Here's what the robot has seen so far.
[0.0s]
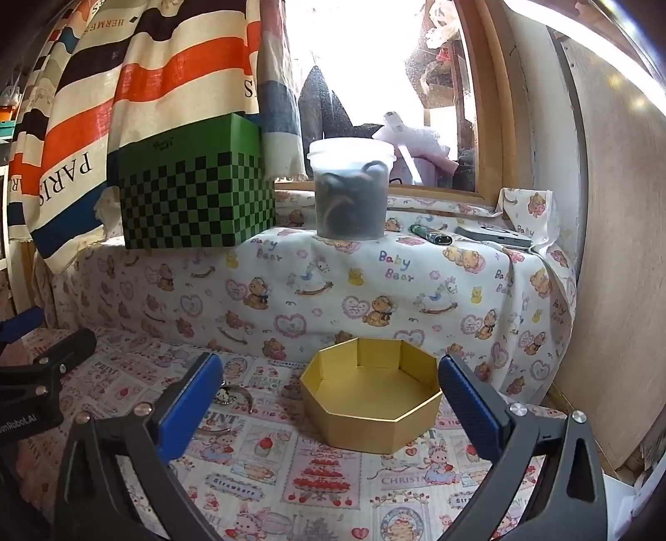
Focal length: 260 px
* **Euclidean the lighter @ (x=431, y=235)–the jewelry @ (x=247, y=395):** 26 cm.
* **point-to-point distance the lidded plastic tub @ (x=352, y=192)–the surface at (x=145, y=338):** 35 cm.
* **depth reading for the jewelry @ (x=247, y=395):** 23 cm.
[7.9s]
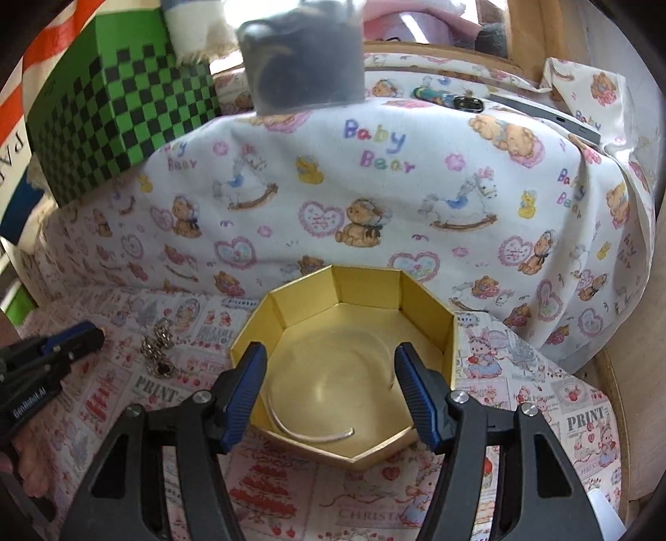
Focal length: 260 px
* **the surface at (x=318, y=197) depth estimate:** 15 cm.
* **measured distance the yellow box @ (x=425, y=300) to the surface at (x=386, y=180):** 7 cm.
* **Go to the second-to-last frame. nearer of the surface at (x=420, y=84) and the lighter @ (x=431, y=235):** The lighter @ (x=431, y=235).
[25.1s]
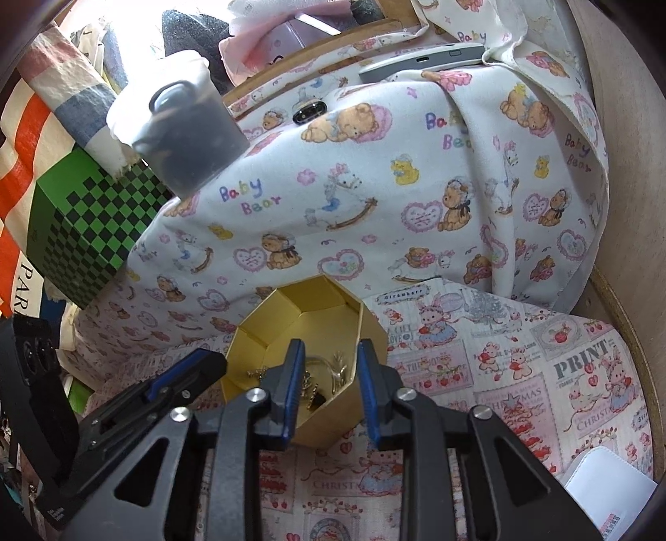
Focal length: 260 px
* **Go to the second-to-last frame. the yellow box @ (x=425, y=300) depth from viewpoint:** 15 cm.
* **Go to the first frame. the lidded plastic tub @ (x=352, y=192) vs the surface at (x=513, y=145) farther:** The surface at (x=513, y=145).
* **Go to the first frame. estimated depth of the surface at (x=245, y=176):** 24 cm.
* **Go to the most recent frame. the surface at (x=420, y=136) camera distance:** 12 cm.
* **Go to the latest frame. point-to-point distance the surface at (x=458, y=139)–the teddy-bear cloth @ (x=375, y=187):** 6 cm.
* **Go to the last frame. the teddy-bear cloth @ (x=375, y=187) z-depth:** 14 cm.
